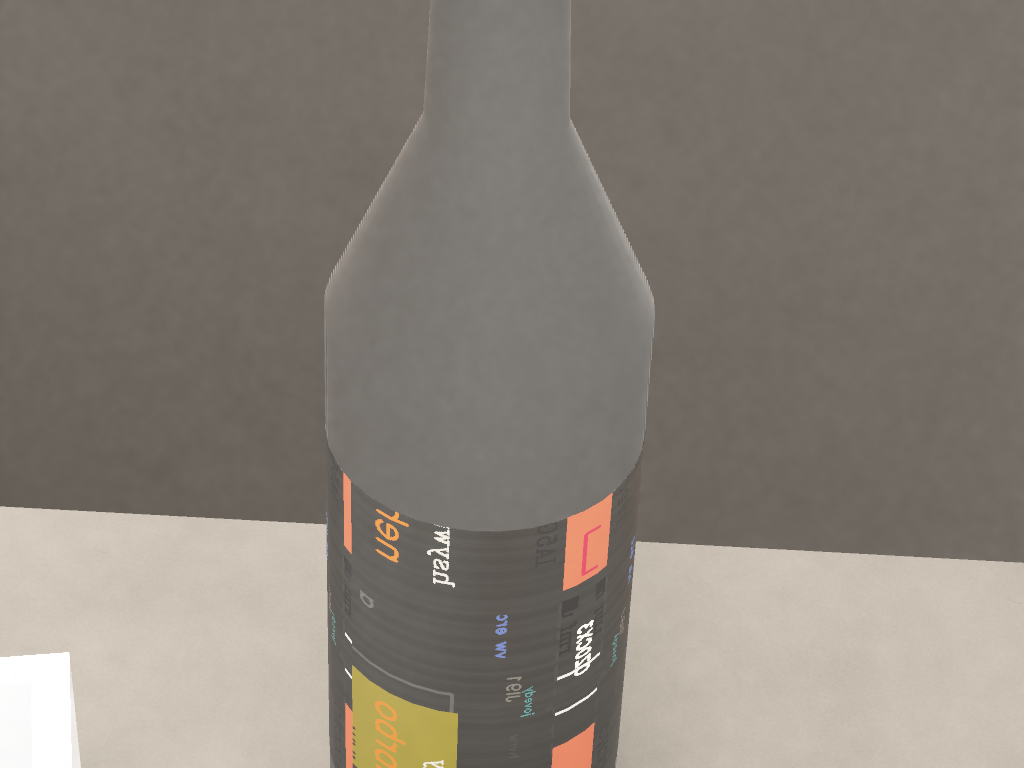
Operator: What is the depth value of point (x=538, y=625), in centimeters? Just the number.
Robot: 64.4
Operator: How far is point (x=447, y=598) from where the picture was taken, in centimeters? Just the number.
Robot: 63.6
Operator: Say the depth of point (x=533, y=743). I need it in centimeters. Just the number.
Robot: 67.1
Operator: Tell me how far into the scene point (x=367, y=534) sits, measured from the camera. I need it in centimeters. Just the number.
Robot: 63.7
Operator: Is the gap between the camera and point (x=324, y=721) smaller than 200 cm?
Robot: Yes
